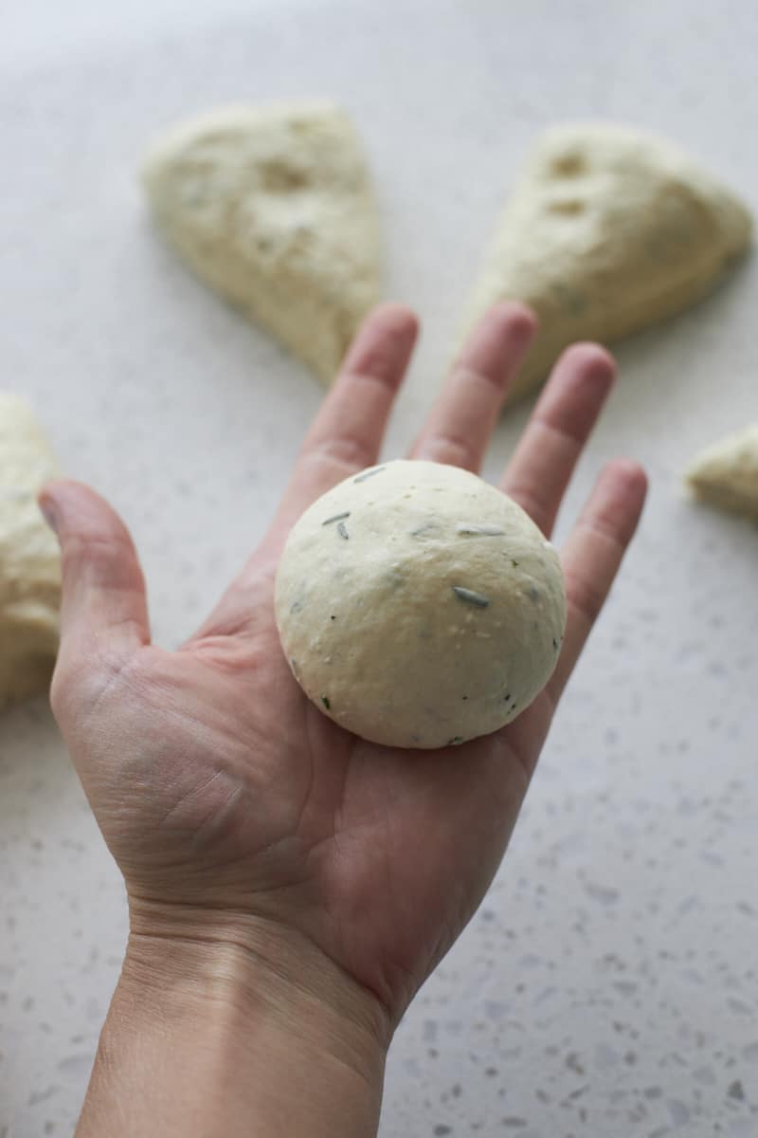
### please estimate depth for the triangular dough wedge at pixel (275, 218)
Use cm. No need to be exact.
52 centimetres

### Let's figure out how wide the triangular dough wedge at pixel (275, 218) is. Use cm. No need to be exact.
9 centimetres

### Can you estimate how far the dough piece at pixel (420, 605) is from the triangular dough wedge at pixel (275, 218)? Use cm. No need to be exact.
21 centimetres

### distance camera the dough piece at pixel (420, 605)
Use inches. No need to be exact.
14 inches

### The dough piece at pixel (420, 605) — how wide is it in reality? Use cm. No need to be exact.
7 centimetres

